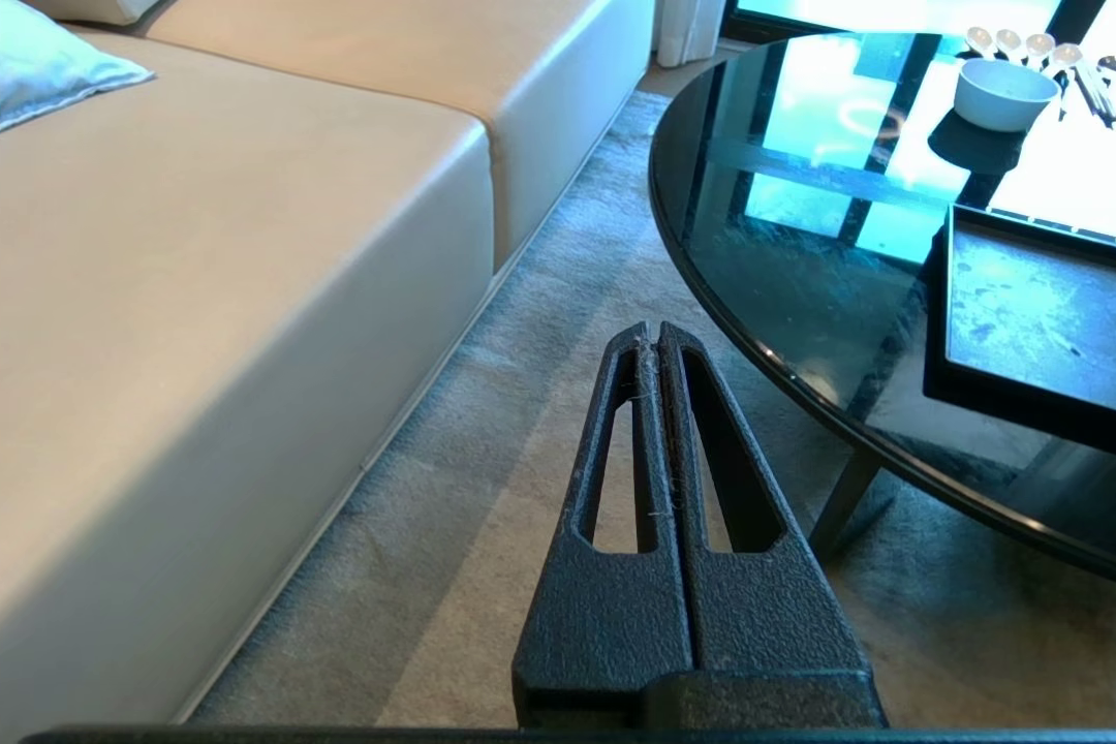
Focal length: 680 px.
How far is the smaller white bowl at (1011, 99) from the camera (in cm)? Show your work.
Actual span ≈ 10.1 cm
Opposite edges: (958, 81), (1042, 110)
Apparent span = √((1042 - 958)² + (110 - 81)²) = 89 px
Distance from the camera = focal length × actual span / apparent span = 680 × 10.1 / 89 = 77.2 cm
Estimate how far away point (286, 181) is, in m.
0.678
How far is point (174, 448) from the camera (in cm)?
47.7
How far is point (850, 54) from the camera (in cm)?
95.6
